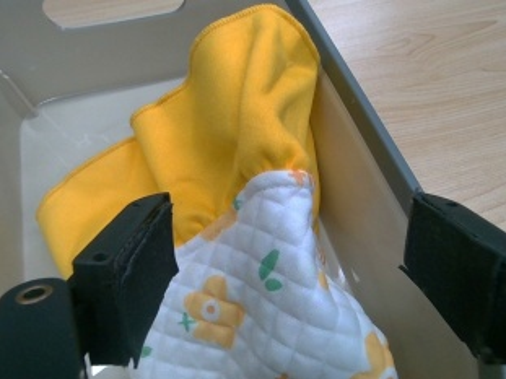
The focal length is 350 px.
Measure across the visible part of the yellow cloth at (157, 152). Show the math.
True size: about 16.1 cm
Edge pixels: (38, 211), (316, 75)
Apparent size = sqrt((316 - 38)^2 + (211 - 75)^2) = 309 px
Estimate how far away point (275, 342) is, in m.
0.125
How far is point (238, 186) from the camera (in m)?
0.145
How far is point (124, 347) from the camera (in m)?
0.069
